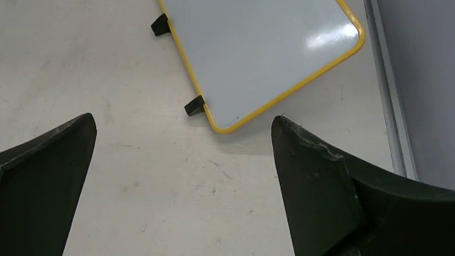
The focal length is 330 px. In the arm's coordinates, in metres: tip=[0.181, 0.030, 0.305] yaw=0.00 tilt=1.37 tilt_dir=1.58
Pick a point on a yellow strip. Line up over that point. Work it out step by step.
Yellow strip: at (332, 64)
Where the gripper would land: (203, 209)
Gap right in the image: about 0.140 m
Gap up in the image: about 0.126 m
Image right, in the arm's axes = (cos(yaw), sin(yaw)) = (cos(0.00), sin(0.00)) = (1.000, 0.000)
Image up, in the arm's axes = (-sin(yaw), cos(yaw)) = (0.000, 1.000)
Move = gap right * image right + gap up * image up = 0.140 * (1.000, 0.000) + 0.126 * (0.000, 1.000) = (0.140, 0.126) m
New position = tip + move = (0.181, 0.030) + (0.140, 0.126) = (0.321, 0.156) m
Distance to move = sqrt(0.140^2 + 0.126^2) = 0.188 m
Lined up before the move (within 0.02 m)? 0.188 >= 0.02, so no
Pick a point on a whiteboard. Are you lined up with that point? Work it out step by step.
Whiteboard: at (259, 21)
Where the gripper would land: (203, 209)
Gap right in the image: about 0.073 m
Gap up in the image: about 0.207 m
Image right, in the arm's axes = (cos(yaw), sin(yaw)) = (cos(0.00), sin(0.00)) = (1.000, 0.000)
Image up, in the arm's axes = (-sin(yaw), cos(yaw)) = (0.000, 1.000)
Move = gap right * image right + gap up * image up = 0.073 * (1.000, 0.000) + 0.207 * (0.000, 1.000) = (0.073, 0.207) m
New position = tip + move = (0.181, 0.030) + (0.073, 0.207) = (0.254, 0.237) m
Distance to move = sqrt(0.073^2 + 0.207^2) = 0.219 m
Lined up (within 0.02 m)? 0.219 >= 0.02, so no
